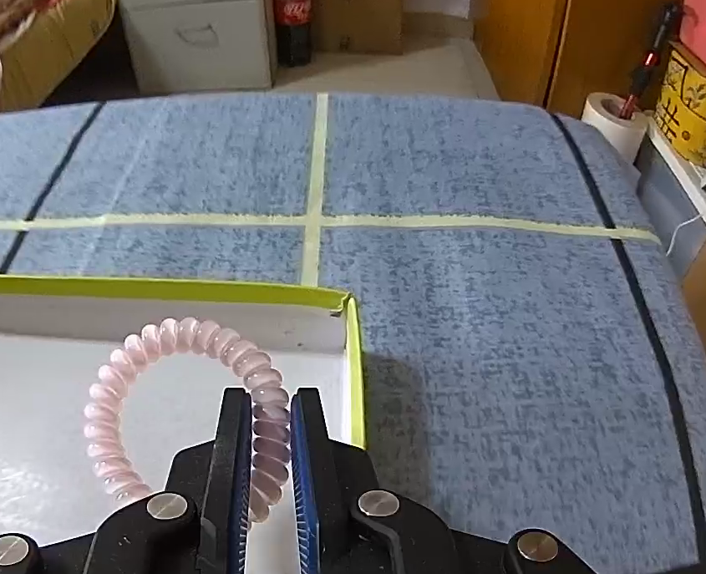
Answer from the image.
Question: Depth reading at pixel (68, 423)? [inches] A rough figure will do. Number only.
Answer: 6

Question: Quick one: depth of pixel (492, 327)? [inches] A rough figure will do. Number only.
Answer: 8

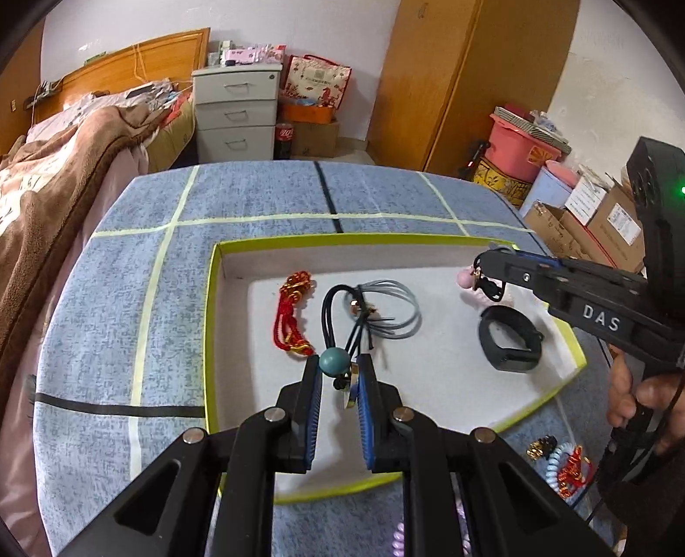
Question: Depth reading at pixel (385, 304)? [inches] A rough figure will do. Number only.
Answer: 7

Question: Quick one: depth of pixel (205, 239)? [inches] A rough figure will do. Number only.
Answer: 8

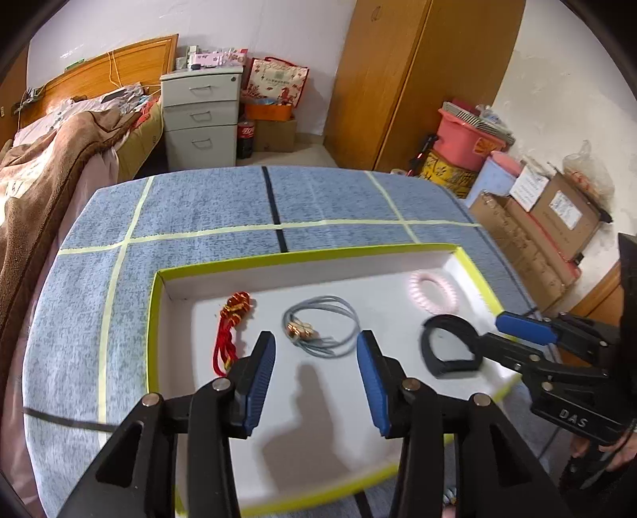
Question: Depth reading at pixel (479, 263)? [inches] A rough figure will do. Number only.
Answer: 11

Question: Quick one: depth of pixel (483, 337)? [inches] A rough figure will do. Number only.
Answer: 5

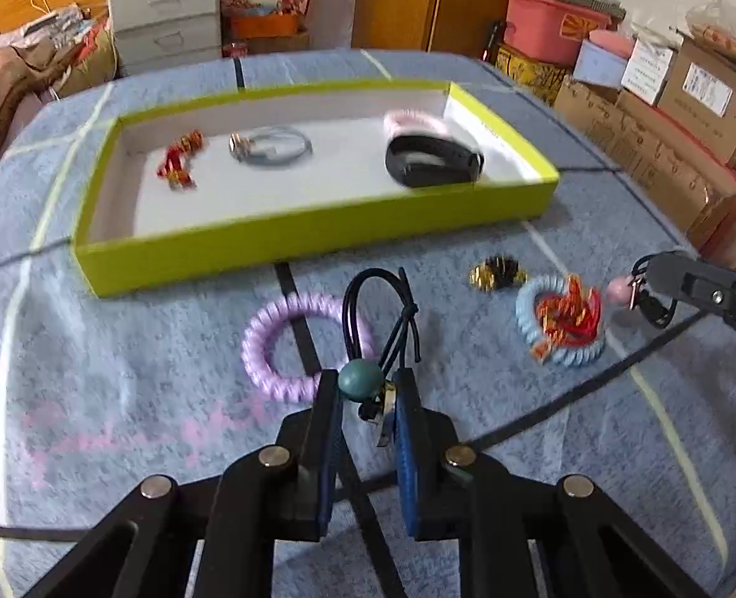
Question: Depth reading at pixel (563, 181)? [inches] A rough figure will do. Number only.
Answer: 11

Question: Quick one: depth of pixel (331, 92)? [inches] A rough figure will do. Number only.
Answer: 11

